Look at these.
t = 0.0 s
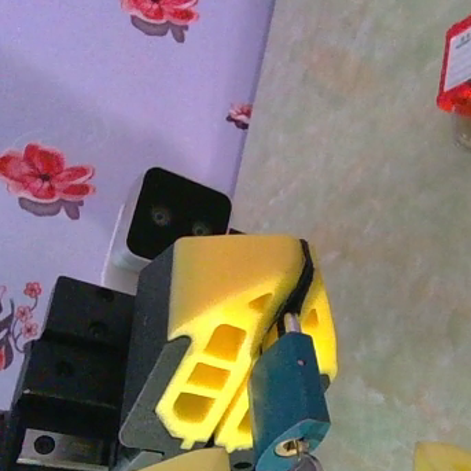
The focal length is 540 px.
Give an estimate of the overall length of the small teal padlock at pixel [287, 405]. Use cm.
3.1cm
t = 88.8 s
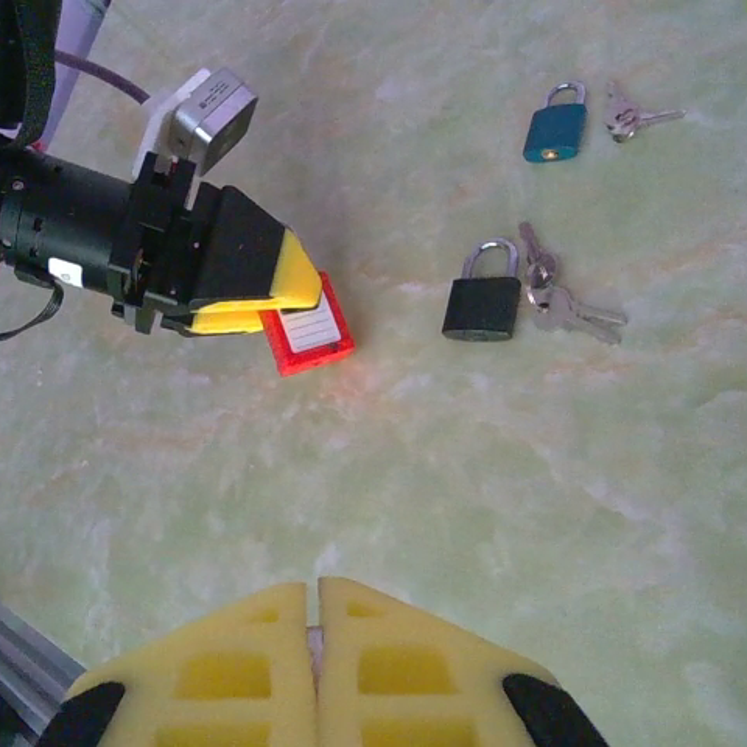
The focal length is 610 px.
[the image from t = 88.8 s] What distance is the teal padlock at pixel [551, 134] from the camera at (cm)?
28.8cm
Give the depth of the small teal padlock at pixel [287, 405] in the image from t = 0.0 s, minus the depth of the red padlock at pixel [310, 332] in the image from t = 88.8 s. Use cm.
-19.1cm
